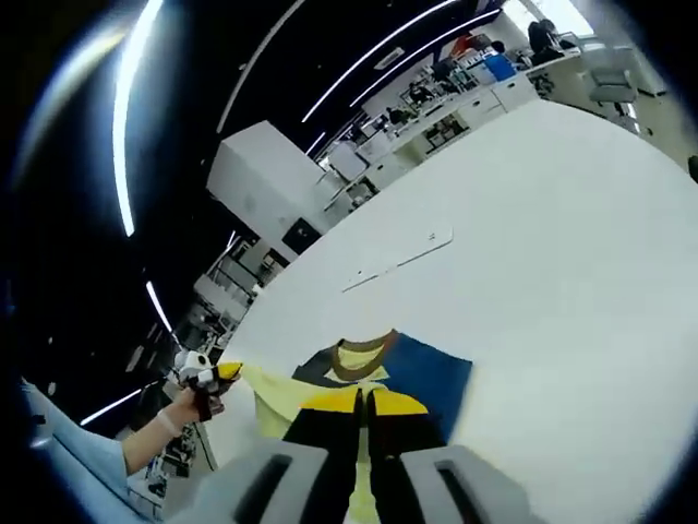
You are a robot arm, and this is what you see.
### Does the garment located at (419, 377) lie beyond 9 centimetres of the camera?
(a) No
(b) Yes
(b)

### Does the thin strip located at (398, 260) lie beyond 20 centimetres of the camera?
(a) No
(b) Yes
(b)

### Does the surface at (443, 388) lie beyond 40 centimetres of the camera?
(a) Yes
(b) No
(b)

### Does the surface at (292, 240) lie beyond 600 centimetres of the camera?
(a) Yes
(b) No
(b)

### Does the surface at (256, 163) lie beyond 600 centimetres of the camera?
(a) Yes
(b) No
(b)

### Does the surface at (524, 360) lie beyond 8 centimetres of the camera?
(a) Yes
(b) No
(a)

